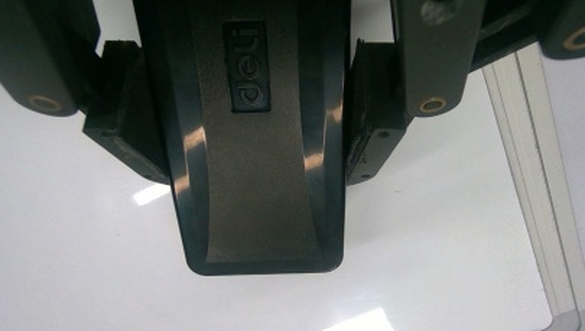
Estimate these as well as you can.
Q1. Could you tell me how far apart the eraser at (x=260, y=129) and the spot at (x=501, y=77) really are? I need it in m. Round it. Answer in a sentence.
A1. Going straight from the eraser at (x=260, y=129) to the spot at (x=501, y=77) covers 0.08m.

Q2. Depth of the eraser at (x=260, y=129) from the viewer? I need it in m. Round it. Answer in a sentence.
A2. The camera depth at the eraser at (x=260, y=129) is 0.08m.

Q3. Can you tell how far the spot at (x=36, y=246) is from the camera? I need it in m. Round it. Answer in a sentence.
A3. The photo places the spot at (x=36, y=246) at a depth of 0.14m.

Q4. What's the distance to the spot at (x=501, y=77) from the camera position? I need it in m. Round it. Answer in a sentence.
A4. Relative to the camera, the spot at (x=501, y=77) sits at a depth of 0.10m.

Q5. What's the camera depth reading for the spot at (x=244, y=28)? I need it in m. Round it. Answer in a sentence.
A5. Measured from the camera, the spot at (x=244, y=28) is 0.07m away.

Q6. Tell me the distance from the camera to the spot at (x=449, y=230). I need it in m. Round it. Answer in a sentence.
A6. Looking through the camera, the spot at (x=449, y=230) is about 0.13m away.

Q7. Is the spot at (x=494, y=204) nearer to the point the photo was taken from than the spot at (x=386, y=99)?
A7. No

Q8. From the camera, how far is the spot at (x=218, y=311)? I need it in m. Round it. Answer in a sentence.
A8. Looking through the camera, the spot at (x=218, y=311) is about 0.15m away.

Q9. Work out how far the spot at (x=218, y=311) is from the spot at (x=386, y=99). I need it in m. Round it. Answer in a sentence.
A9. The distance separating the spot at (x=218, y=311) and the spot at (x=386, y=99) is roughly 0.13m.

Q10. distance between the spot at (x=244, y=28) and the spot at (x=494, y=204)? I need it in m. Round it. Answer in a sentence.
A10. Between the spot at (x=244, y=28) and the spot at (x=494, y=204), the distance is 0.12m.

